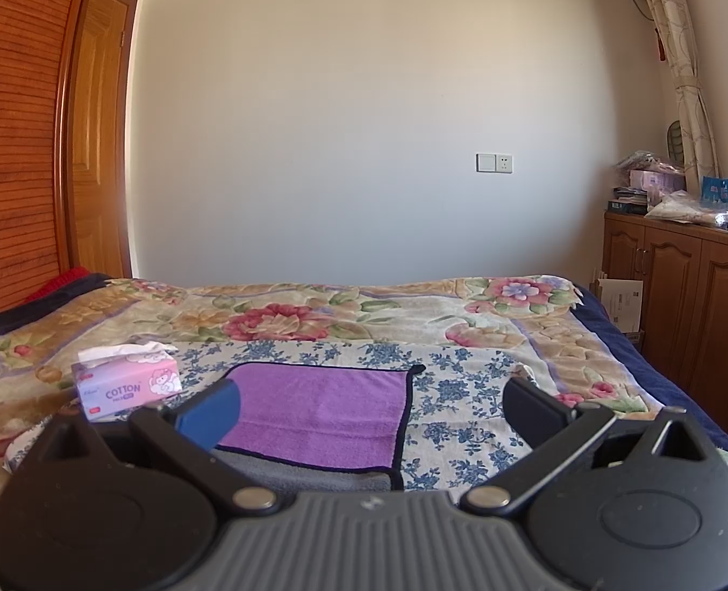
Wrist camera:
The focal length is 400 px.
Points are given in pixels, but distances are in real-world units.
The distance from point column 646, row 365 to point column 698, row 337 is 65.0 cm.
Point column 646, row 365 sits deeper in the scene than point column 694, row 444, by 55.8 cm.
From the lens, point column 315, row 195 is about 181.3 cm away.
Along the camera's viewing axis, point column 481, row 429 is 42.9 cm out.
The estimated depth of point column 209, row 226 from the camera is 190.7 cm.
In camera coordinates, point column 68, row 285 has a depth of 91.9 cm.
